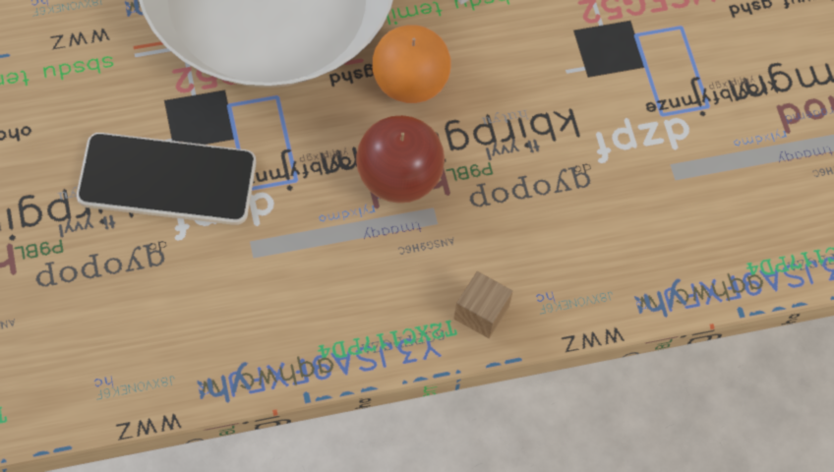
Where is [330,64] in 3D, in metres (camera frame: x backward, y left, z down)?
(-1.715, 0.079, -0.158)

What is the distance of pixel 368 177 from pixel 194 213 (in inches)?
6.25

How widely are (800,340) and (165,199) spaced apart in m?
1.209

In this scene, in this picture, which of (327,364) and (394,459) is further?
(394,459)

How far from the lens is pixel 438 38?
1687 mm

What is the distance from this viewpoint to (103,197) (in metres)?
1.655

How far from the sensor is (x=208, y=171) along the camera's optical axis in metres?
1.671

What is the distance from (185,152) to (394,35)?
0.216 meters

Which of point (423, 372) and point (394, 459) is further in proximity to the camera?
point (394, 459)

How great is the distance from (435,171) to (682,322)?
0.254 meters

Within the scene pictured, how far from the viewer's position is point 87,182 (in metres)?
1.660

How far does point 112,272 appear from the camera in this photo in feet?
5.355

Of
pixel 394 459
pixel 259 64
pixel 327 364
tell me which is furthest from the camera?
pixel 394 459

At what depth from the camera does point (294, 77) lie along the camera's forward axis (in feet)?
5.651

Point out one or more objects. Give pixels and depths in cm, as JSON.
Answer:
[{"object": "block", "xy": [483, 304], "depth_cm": 159.8}]

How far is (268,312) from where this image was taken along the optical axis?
1623mm

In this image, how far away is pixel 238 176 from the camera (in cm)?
167.0

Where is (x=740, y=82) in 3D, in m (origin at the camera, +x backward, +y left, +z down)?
(-1.749, -0.302, -0.144)
